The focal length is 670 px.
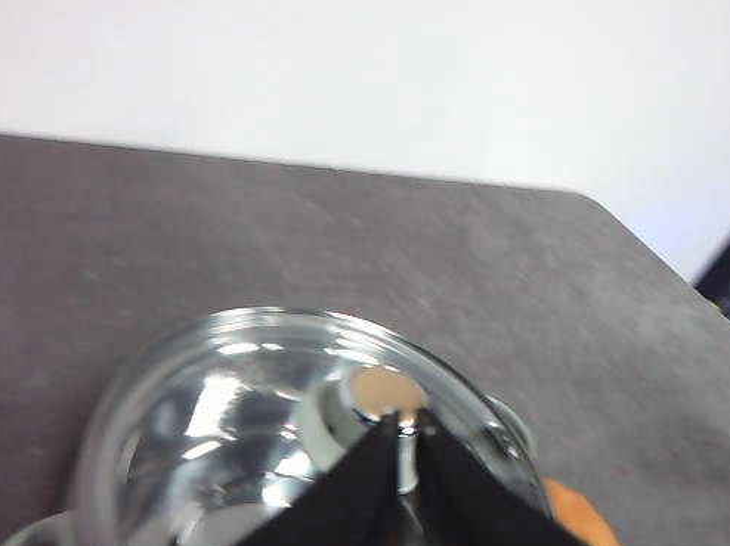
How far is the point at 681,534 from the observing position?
574 millimetres

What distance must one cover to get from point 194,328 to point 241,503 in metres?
0.10

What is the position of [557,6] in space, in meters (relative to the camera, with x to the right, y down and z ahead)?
(0.248, -0.343, 0.865)

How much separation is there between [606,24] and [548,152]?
20.3 cm

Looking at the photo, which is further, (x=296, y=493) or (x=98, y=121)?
(x=98, y=121)

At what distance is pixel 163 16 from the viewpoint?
0.68 meters

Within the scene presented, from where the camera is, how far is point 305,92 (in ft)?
2.64

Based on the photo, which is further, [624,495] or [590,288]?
[590,288]

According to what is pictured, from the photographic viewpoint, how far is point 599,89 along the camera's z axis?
990 mm

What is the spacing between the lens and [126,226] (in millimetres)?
637

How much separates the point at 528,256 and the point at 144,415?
2.113ft

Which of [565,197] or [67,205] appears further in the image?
[565,197]

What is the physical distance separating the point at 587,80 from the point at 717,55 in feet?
0.81

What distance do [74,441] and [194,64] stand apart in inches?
16.99

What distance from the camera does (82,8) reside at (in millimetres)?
650

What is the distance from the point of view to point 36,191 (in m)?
0.64

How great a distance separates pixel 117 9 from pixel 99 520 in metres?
0.53

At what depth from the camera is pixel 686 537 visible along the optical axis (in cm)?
57.3

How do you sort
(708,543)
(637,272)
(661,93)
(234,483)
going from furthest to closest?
(661,93) → (637,272) → (708,543) → (234,483)

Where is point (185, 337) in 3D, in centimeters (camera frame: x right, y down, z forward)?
(-9.7, 3.5, 37.1)

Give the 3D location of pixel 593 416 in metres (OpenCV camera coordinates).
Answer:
(0.231, 0.146, 0.664)

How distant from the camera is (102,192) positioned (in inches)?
26.24

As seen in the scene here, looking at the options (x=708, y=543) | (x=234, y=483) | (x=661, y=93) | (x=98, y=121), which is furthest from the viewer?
(x=661, y=93)
